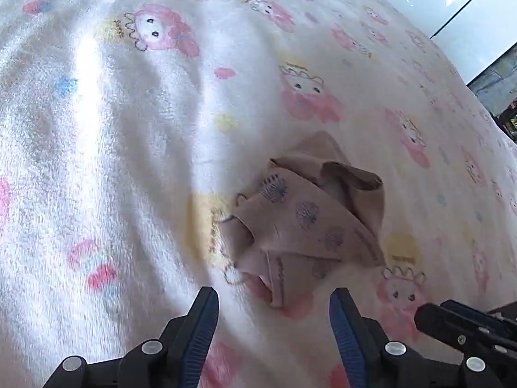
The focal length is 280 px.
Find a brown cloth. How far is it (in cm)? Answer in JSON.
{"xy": [310, 216], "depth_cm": 17.4}
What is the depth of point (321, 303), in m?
0.184
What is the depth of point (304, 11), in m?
0.358
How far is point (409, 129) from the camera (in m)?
0.337
